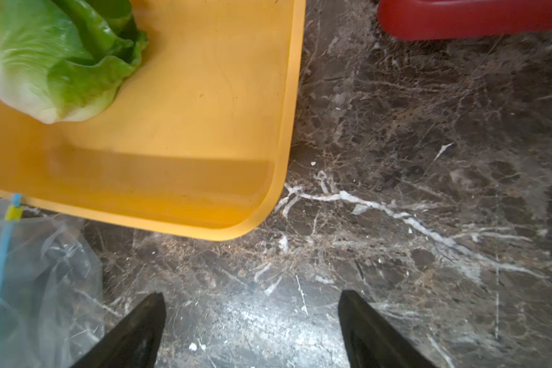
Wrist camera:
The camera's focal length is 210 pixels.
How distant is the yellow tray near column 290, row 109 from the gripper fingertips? About 107 millimeters.
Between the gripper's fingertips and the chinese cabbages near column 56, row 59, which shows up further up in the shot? In the shot, the chinese cabbages near column 56, row 59 appears further up.
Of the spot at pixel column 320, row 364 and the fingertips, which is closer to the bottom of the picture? The spot at pixel column 320, row 364 is nearer the bottom of the picture than the fingertips.
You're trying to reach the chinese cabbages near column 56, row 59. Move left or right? Left, that's it.
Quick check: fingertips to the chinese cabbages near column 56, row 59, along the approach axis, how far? Around 150 millimeters forward.
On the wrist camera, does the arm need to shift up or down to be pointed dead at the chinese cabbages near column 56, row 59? Go up.
